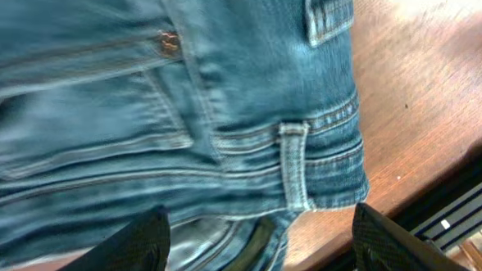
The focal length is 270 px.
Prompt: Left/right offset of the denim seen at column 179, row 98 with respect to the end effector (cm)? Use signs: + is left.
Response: 4.7

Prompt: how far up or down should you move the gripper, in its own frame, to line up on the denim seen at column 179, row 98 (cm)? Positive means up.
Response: 1.8

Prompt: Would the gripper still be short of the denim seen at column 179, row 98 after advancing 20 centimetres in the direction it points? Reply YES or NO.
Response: NO.

